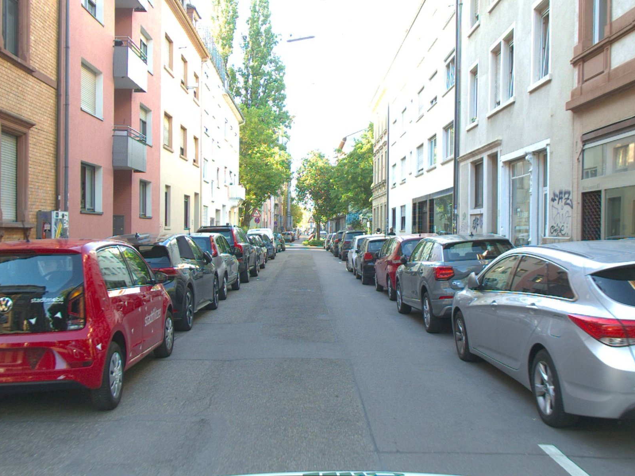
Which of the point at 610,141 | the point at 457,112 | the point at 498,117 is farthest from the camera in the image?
the point at 457,112

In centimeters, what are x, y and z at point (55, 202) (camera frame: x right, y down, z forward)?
(-652, -85, 1599)

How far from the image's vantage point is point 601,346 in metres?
4.80

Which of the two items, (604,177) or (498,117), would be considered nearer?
(604,177)

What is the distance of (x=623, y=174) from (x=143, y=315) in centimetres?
910

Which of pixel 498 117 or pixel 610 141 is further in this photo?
pixel 498 117

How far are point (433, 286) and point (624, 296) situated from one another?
5394mm

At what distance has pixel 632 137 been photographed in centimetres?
1173

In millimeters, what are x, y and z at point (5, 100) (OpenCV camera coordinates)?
(-6399, -2685, 13143)

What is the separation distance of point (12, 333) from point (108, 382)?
0.88 metres

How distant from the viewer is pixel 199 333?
32.5ft

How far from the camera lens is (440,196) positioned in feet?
89.8

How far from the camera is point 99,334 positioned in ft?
17.8

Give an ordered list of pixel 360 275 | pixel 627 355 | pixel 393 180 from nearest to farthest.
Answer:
pixel 627 355 → pixel 360 275 → pixel 393 180

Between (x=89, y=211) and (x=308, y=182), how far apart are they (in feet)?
183

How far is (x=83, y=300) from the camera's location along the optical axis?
18.0 feet

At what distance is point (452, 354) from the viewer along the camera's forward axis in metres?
8.49

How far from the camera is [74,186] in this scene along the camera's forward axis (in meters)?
17.1

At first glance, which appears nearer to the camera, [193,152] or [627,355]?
[627,355]

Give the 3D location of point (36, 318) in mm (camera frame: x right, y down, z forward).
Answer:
(-2335, 636, 5338)

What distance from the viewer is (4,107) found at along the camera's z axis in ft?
43.2

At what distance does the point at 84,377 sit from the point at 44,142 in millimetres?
11339

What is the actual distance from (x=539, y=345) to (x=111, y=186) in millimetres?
16973
